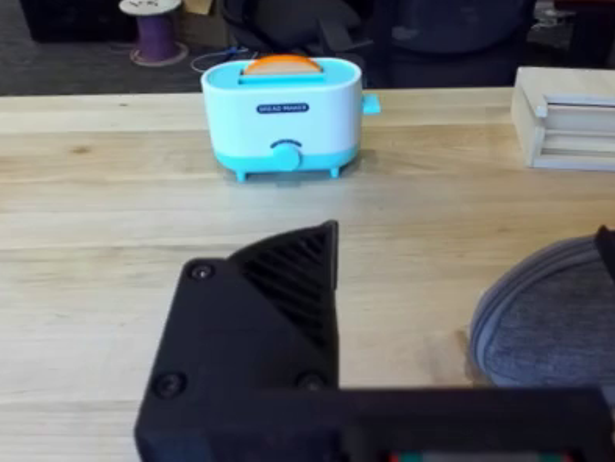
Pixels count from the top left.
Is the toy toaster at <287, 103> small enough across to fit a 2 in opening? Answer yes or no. No
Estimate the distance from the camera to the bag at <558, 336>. 11.5 in
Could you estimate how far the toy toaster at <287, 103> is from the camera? 18.6 in
